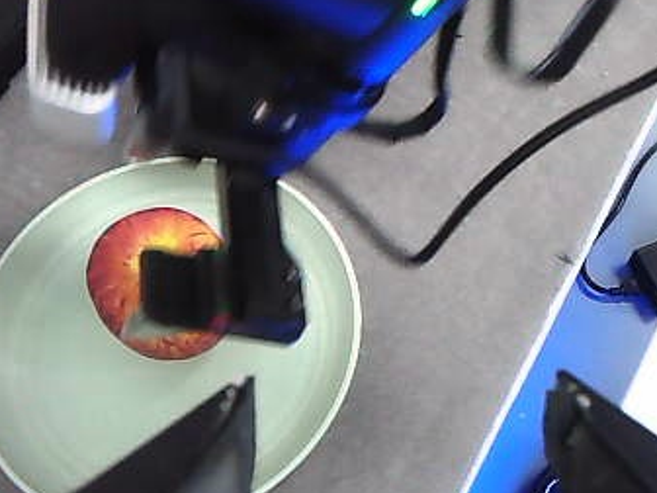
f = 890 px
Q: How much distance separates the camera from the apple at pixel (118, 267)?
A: 439 mm.
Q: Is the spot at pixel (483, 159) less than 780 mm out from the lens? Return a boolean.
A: True
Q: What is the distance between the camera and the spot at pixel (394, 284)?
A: 493 mm.
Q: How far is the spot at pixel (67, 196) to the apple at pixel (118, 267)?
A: 84 mm.
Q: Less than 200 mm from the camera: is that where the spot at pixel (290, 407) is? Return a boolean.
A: False
